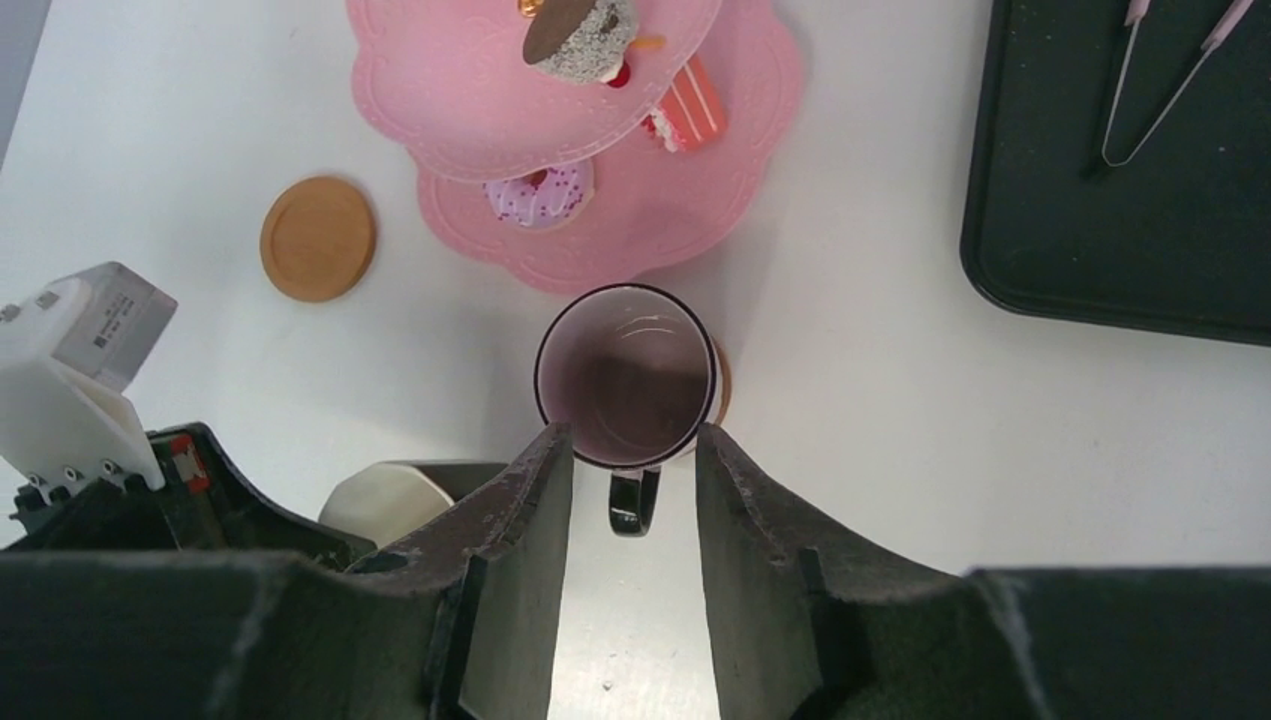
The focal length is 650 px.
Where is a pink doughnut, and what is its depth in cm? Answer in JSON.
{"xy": [535, 201], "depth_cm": 38.9}
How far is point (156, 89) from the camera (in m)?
0.502
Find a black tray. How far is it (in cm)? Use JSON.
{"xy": [1132, 246], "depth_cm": 35.2}
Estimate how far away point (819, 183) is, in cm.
39.2
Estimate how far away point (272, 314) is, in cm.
45.9
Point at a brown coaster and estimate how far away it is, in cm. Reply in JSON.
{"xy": [319, 221], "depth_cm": 45.3}
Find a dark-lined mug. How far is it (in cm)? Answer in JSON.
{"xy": [633, 378], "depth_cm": 39.3}
